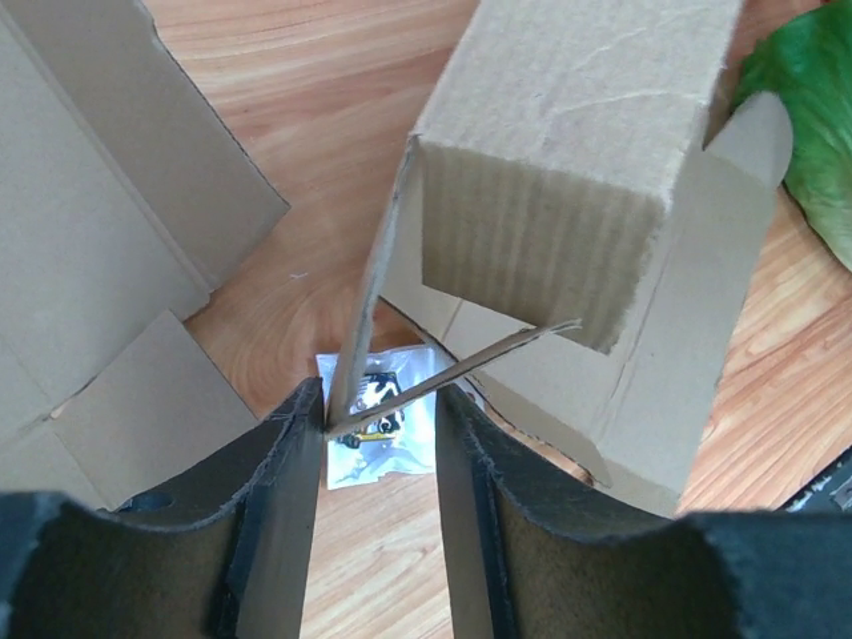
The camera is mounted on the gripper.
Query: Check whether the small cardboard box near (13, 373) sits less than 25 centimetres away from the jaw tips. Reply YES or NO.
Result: YES
